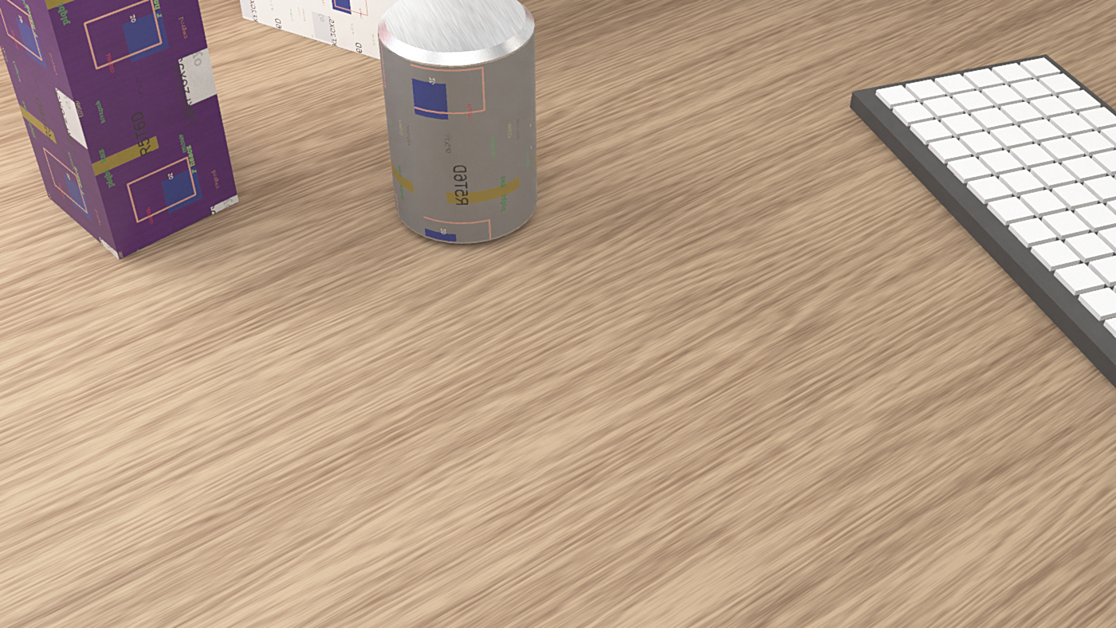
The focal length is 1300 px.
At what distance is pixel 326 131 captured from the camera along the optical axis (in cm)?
73.9

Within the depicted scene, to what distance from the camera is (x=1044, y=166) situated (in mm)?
682

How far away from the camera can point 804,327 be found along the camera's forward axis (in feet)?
2.009

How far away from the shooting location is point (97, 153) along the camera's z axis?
0.612m

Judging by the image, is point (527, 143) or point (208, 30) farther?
point (208, 30)

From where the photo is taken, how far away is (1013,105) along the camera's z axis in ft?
2.384

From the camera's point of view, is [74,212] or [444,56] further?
[74,212]

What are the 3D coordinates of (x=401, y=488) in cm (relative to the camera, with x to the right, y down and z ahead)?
(-6.5, 7.2, 53.7)

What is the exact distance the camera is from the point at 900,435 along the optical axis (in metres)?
0.559

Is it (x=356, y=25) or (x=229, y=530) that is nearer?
(x=229, y=530)

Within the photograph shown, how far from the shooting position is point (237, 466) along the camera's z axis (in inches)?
21.52

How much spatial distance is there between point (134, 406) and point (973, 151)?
0.444 m

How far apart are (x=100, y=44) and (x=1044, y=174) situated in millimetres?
470

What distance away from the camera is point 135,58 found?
1.974ft

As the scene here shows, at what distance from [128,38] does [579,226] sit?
235mm

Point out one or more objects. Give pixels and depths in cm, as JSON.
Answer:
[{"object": "can", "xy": [461, 116], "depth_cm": 60.5}]

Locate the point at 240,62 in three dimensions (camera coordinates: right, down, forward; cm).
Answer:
(-19.4, -15.4, 79.7)

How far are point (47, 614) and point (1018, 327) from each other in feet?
1.441
